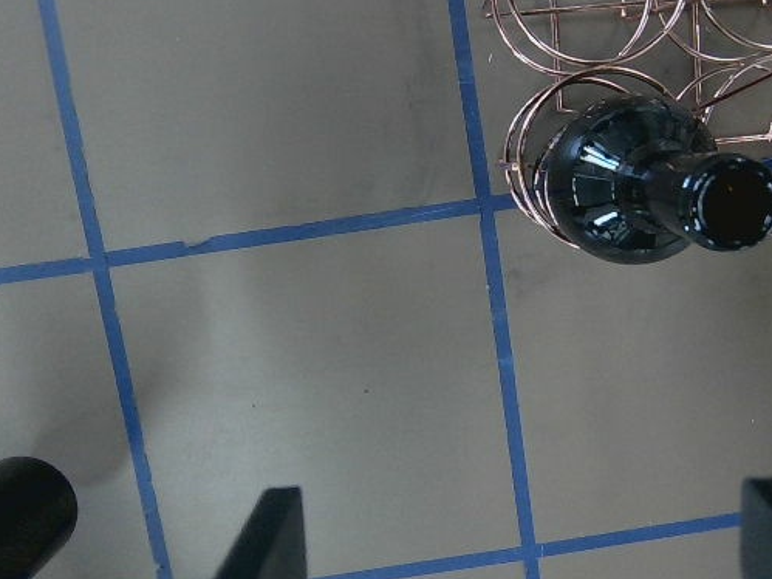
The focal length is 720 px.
Operator check: the wine bottle at pixel (635,180) left or right of TCP? Confirmed: right.
What is the forward (approach-axis) distance from the jaw tips to the wine bottle at pixel (635,180)? I'd say 10.5 centimeters.
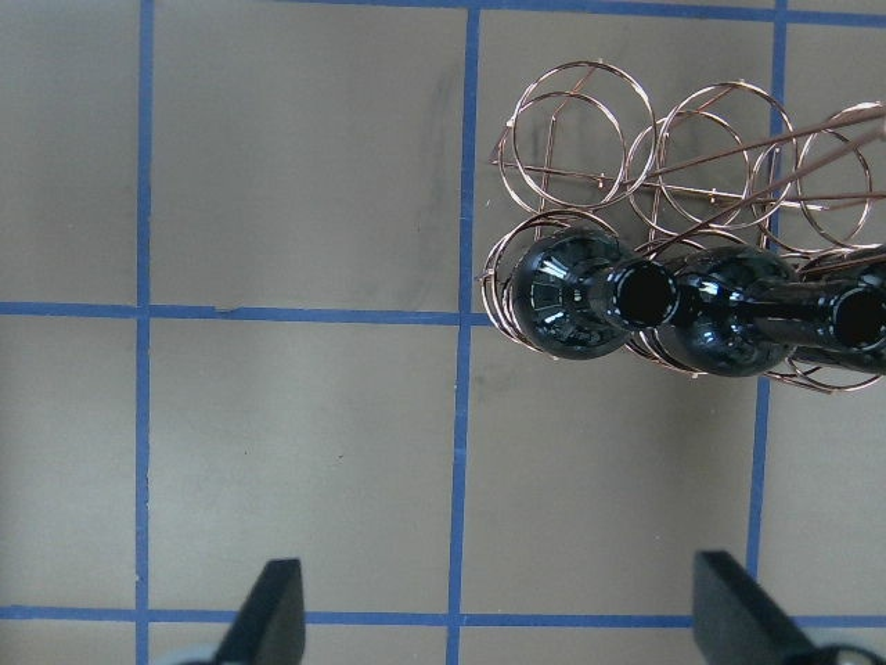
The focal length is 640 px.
Operator check: the wine bottle at pixel (564,269) left or right of TCP? Confirmed: right.
What is the forward (approach-axis) distance from the jaw tips to the wine bottle at pixel (564,269)? I'd say 17.5 centimeters.
